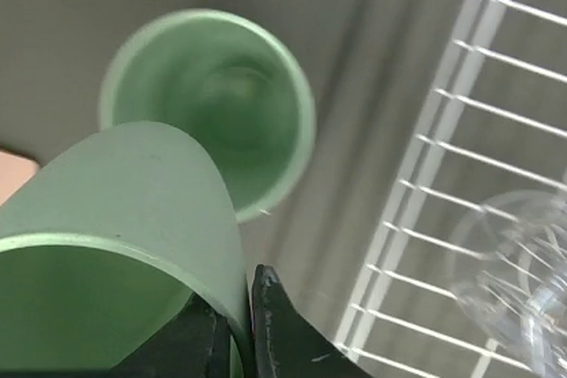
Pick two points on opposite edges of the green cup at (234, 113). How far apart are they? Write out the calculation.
True size ≈ 9.0 cm
Opposite edges: (127, 40), (306, 162)
Apparent size = √((306 - 127)² + (162 - 40)²) = 217 px
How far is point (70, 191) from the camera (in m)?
0.114
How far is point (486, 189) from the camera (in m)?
0.336
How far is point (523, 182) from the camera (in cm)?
33.3
